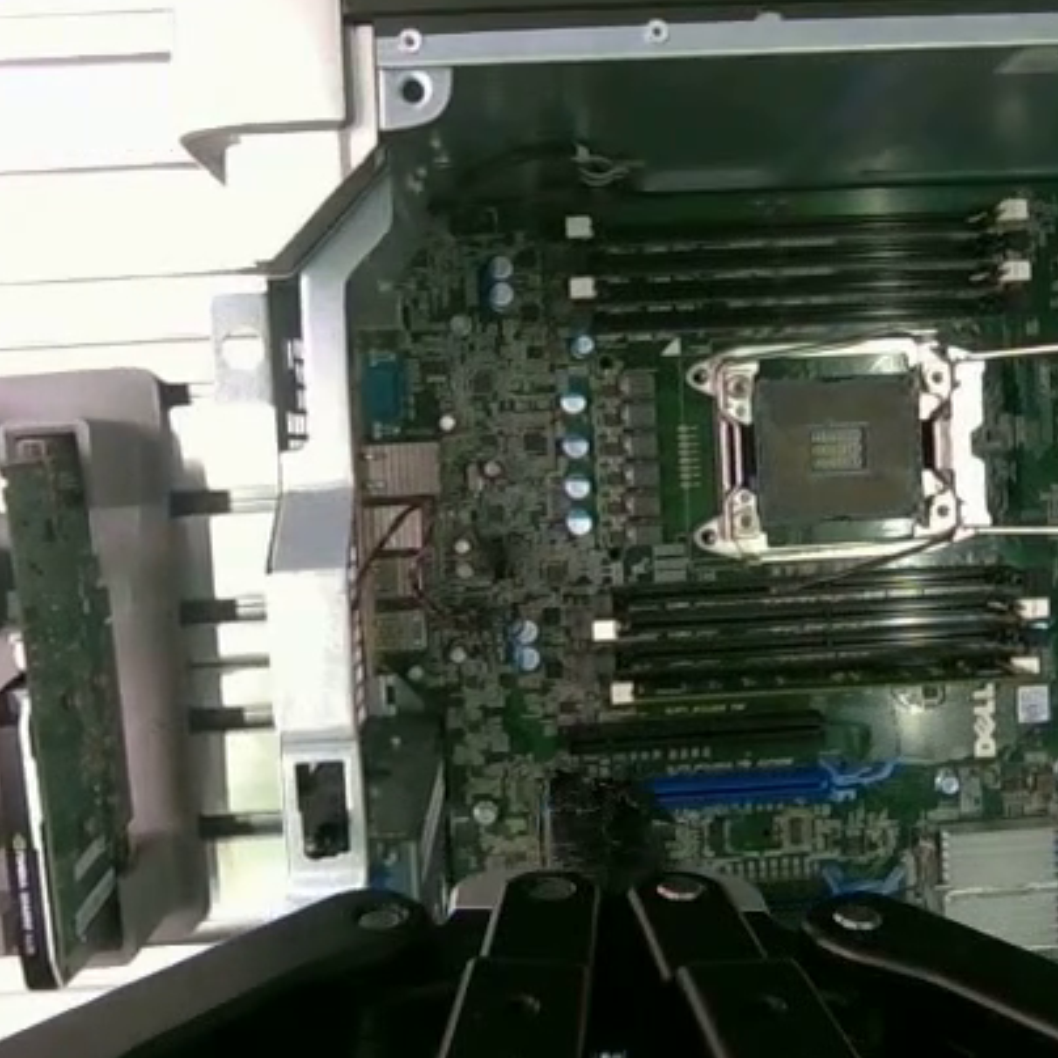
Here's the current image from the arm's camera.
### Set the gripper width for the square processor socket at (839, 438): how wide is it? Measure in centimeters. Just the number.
5.8

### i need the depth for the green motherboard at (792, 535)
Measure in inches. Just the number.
14.2

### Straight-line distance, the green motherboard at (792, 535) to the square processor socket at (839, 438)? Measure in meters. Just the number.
0.038

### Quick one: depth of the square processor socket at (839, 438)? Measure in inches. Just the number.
14.2

